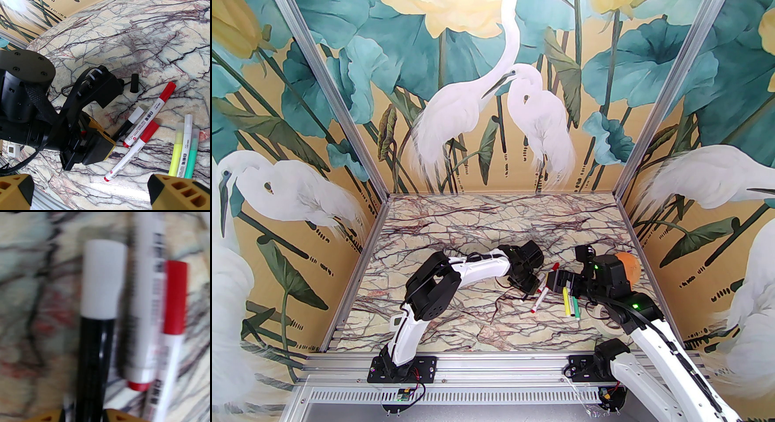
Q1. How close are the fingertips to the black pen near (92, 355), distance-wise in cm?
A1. 3.8

